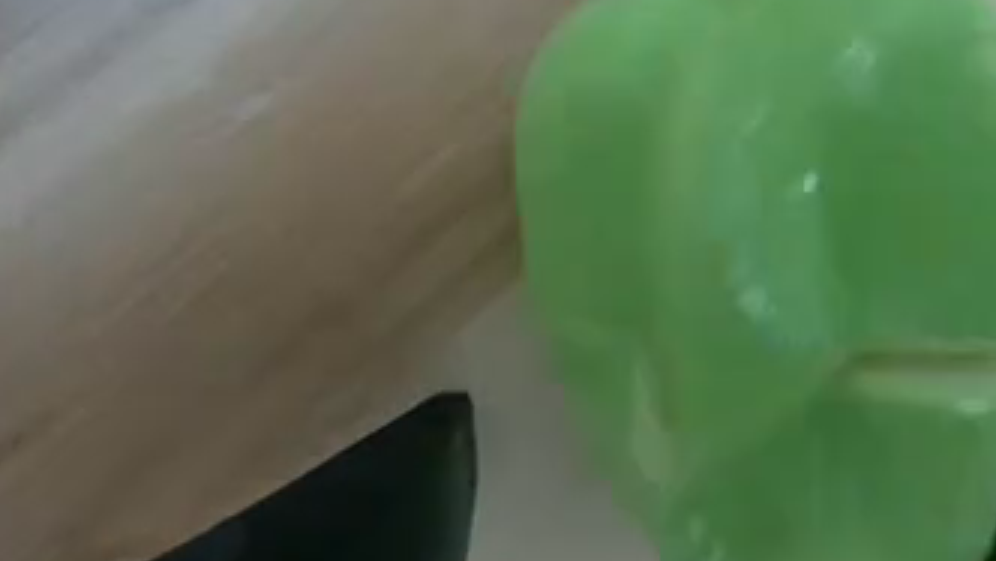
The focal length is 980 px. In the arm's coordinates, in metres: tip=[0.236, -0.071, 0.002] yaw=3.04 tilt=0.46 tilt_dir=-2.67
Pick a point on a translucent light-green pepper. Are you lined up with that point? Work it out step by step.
Translucent light-green pepper: pixel (808, 283)
Spot straight below the gripper: (664, 406)
Error right in the image ≈ -0.002 m
Error up in the image ≈ 0.020 m
Image right, in the arm's axes = (cos(yaw), sin(yaw)) = (cos(3.04), sin(3.04)) = (-0.995, 0.101)
Image up, in the arm's axes = (-sin(yaw), cos(yaw)) = (-0.101, -0.995)
Move = error right × image right + error up × image up = -0.002 × (-0.995, 0.101) + 0.020 × (-0.101, -0.995) = (0.000, -0.020) m
Goal = tip + move = (0.236, -0.071) + (0.000, -0.020) = (0.236, -0.091) m
Length of the move = √(0.000² + (-0.020)²) = 0.02000 m
Lined up (within 0.02 m)? 0.02000 ≥ 0.02, so no
